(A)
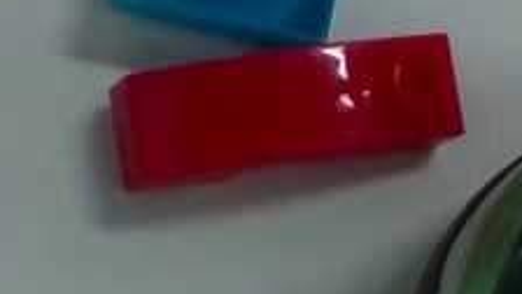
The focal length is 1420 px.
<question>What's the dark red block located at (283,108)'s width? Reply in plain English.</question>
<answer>The width across the dark red block located at (283,108) works out to 1.7 centimetres.</answer>
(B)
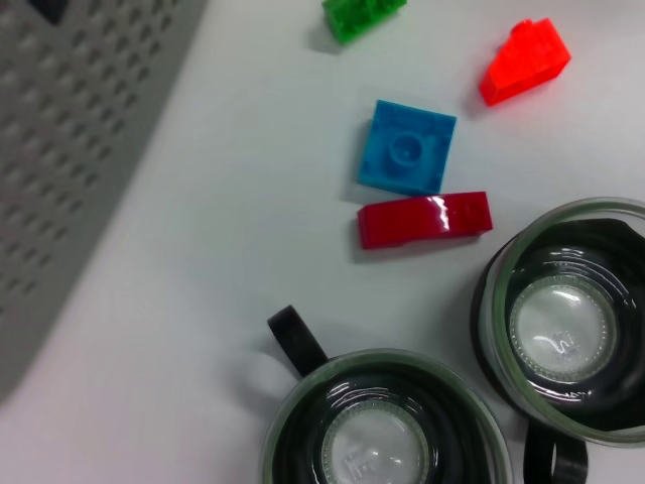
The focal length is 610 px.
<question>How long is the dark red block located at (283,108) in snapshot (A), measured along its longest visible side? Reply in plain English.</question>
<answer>A ruler laid along the dark red block located at (283,108) in snapshot (A) would read about 5.0 centimetres.</answer>
